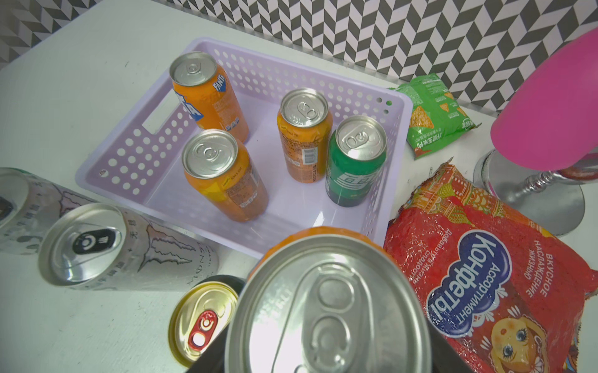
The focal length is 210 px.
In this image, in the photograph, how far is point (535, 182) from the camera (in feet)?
0.983

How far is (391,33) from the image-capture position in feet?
1.192

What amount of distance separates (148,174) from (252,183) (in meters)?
0.188

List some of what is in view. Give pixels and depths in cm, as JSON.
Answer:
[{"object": "lavender basket", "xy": [130, 154], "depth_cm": 28.2}]

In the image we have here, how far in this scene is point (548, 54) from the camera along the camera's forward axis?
12.06 inches

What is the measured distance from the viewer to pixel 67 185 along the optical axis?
0.305 metres

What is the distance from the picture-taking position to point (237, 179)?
21.3 centimetres

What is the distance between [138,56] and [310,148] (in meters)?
0.437

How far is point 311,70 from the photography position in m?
0.296

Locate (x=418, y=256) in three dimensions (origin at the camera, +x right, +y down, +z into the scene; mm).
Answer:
(123, 68, 252)

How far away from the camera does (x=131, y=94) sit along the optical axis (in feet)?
1.235

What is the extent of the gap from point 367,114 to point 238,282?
273 mm

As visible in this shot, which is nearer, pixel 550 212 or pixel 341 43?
pixel 550 212

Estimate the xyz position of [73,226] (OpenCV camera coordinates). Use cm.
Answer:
(-17.4, 2.0, 14.9)

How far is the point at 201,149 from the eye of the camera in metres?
0.209

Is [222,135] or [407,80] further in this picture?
[407,80]

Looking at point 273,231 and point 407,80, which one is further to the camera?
point 407,80

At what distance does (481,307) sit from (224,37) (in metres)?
0.621
